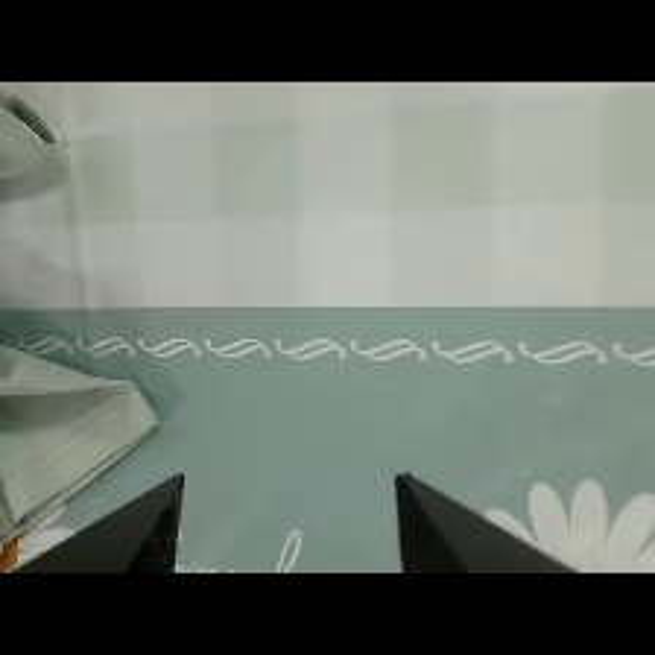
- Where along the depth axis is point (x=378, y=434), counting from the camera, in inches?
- 11.7 in
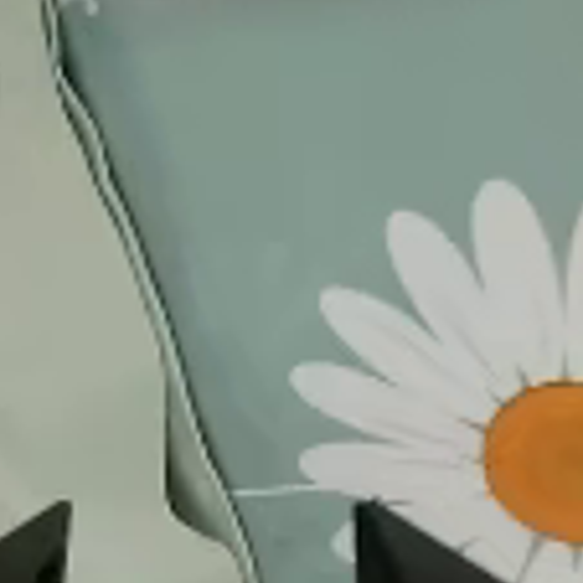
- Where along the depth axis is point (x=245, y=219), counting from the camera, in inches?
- 9.5 in
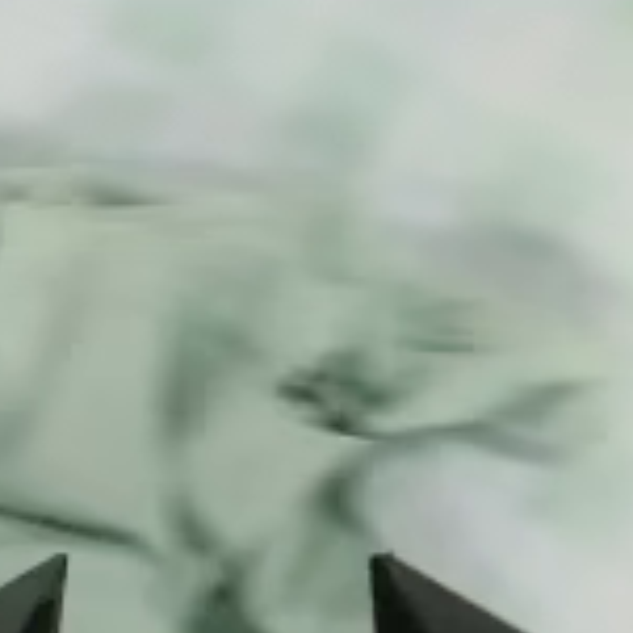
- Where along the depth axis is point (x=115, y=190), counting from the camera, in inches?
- 14.1 in
